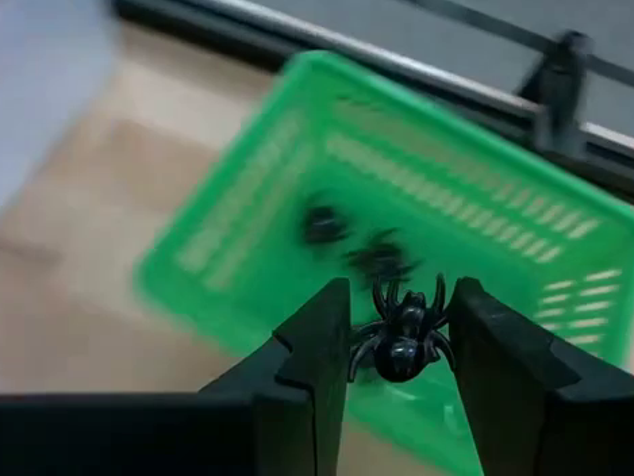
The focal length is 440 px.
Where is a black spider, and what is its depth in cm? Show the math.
Position in the image: (377, 260)
Edge pixels: (363, 276), (401, 250)
Apparent span = sqrt((401 - 363)^2 + (276 - 250)^2) = 46 px
Actual span: about 2.2 cm
Depth = focal length * actual span / apparent span = 440 * 2.2 / 46 = 21.0 cm
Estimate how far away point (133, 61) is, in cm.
22.6
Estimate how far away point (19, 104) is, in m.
0.176
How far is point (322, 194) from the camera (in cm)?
20.9
